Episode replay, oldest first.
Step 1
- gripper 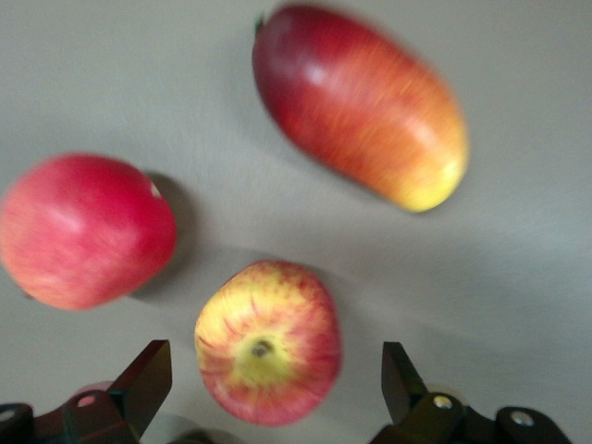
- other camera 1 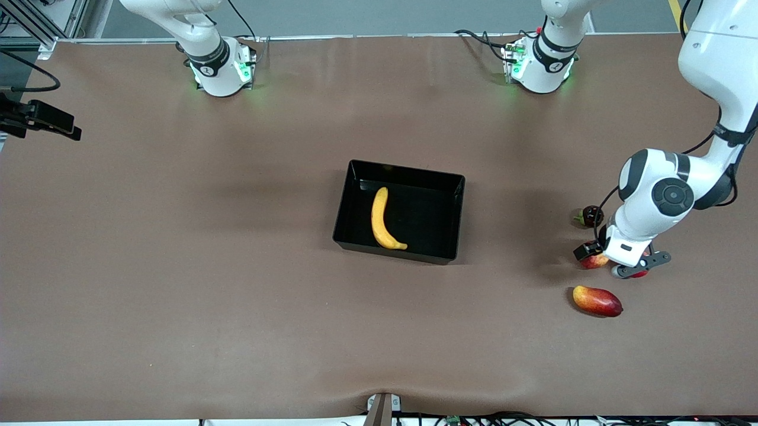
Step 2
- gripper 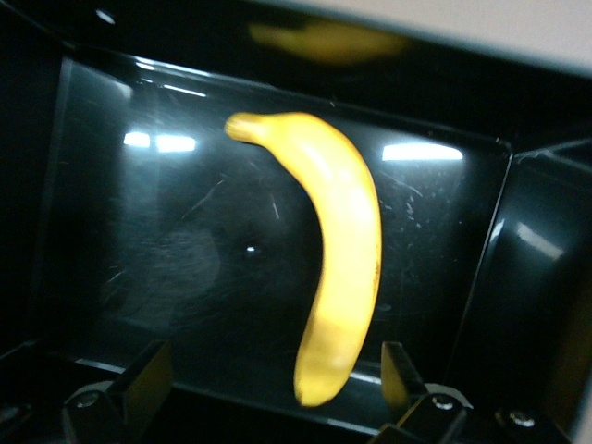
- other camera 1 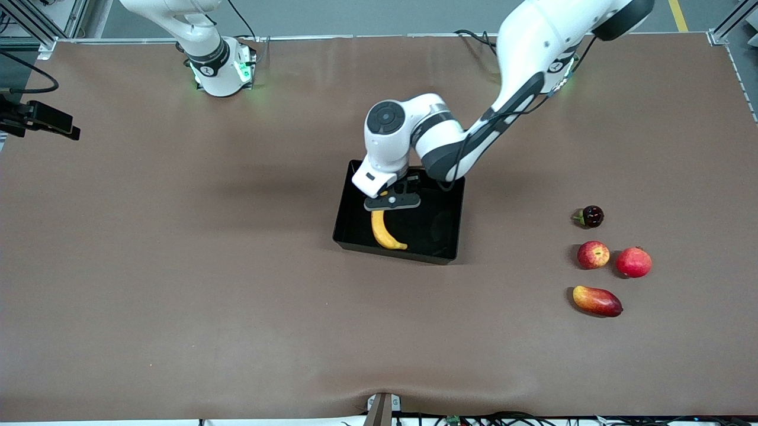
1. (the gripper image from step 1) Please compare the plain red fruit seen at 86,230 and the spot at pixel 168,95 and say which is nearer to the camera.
the plain red fruit seen at 86,230
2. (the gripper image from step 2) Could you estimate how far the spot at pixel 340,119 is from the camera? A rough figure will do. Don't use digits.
twenty-three centimetres
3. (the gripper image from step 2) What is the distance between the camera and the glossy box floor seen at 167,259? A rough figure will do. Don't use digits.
twenty-five centimetres
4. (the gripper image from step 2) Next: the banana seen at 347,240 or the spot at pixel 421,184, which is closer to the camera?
the banana seen at 347,240
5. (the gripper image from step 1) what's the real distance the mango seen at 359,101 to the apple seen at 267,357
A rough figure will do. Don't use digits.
twelve centimetres
